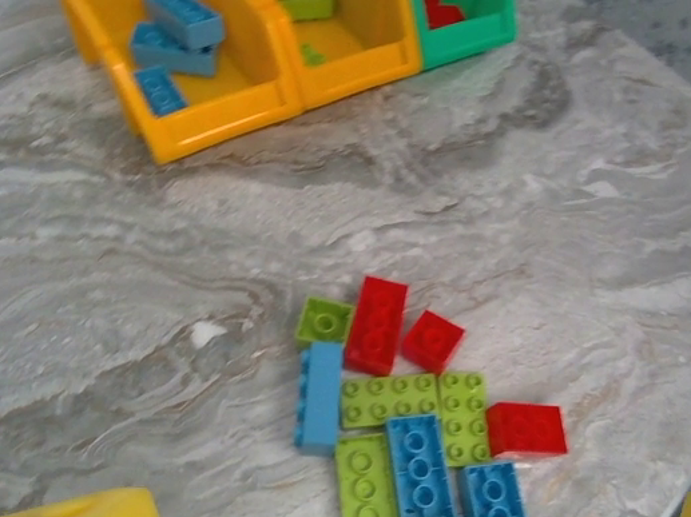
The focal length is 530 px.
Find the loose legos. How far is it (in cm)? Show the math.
Position in the image: (417, 441)
Endpoints: (294, 430), (563, 433)
Size in pixels = √((563 - 294)² + (433 - 430)²) = 269 px
Actual size ≈ 17.0 cm
Distance = focal length × actual size / size in pixels = 530 × 17.0 / 269 = 33.5 cm
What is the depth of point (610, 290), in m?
0.43
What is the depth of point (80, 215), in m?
0.37
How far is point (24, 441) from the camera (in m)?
0.29
